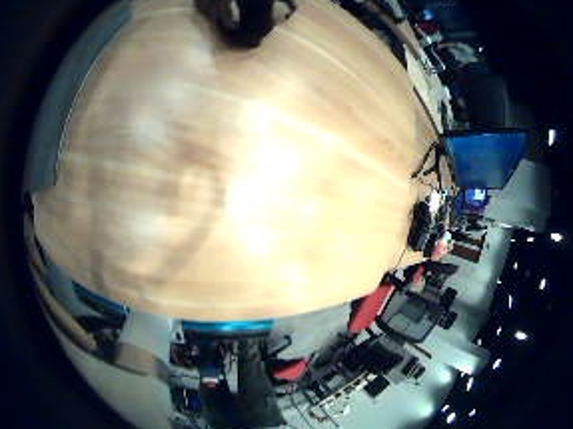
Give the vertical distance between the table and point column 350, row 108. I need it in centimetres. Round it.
0cm.
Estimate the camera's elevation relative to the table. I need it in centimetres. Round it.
18cm.
